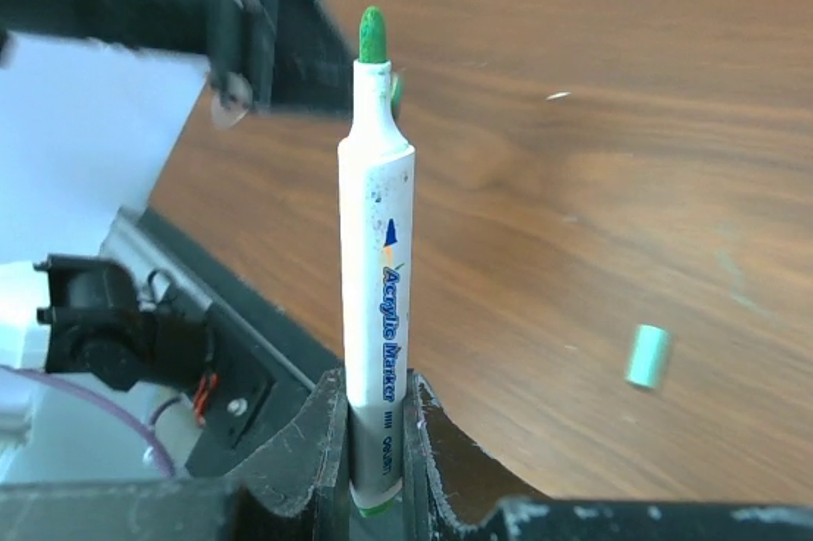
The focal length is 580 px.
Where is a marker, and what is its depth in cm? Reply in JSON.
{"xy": [376, 156], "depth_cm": 9.1}
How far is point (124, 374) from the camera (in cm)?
44.4
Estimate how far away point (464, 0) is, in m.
0.44
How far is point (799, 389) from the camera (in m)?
0.26
